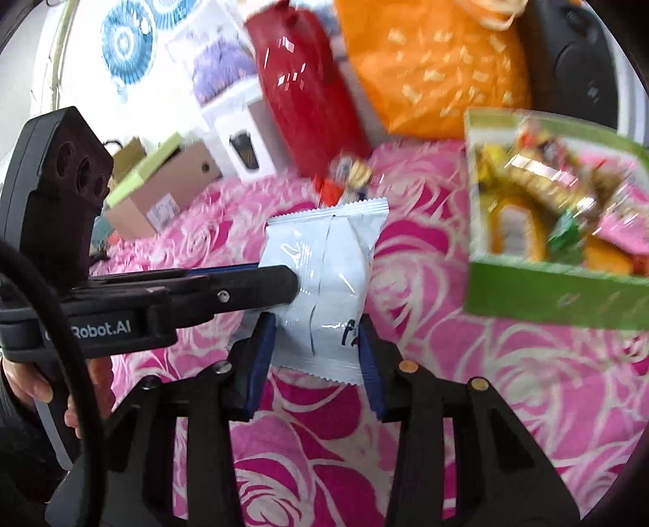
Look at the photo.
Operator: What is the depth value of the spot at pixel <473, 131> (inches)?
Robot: 8.3
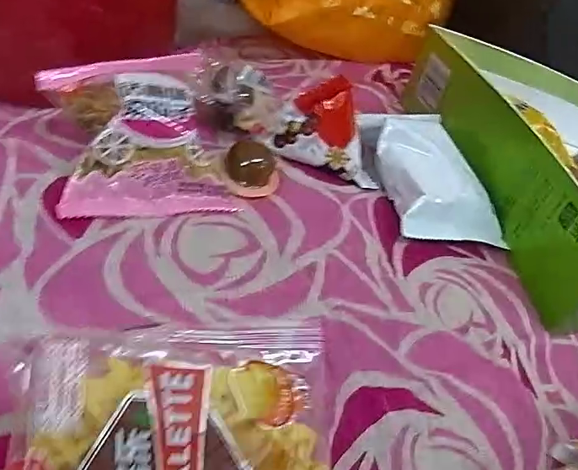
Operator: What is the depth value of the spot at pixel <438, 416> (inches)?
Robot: 7.3
